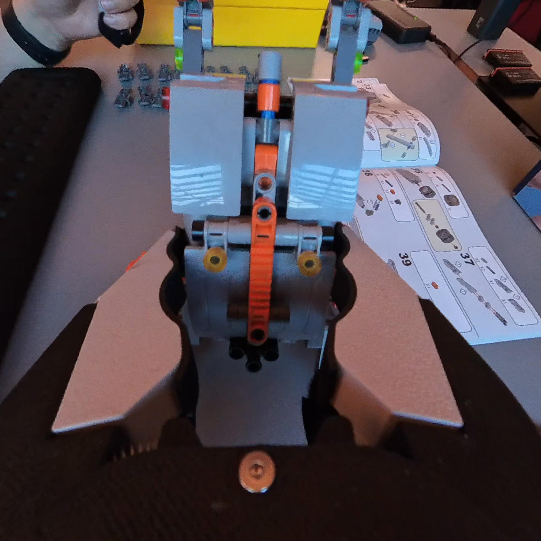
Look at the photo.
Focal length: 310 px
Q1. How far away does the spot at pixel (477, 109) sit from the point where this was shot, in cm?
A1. 39.4 cm, roughly.

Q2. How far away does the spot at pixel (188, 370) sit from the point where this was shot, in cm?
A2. 7.5 cm, roughly.

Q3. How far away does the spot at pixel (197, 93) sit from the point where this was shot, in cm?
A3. 9.5 cm, roughly.

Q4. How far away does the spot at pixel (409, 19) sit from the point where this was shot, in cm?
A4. 49.5 cm, roughly.

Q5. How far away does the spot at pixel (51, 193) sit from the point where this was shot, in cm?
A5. 25.0 cm, roughly.

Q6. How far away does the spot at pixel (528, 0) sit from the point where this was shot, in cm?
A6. 209.0 cm, roughly.

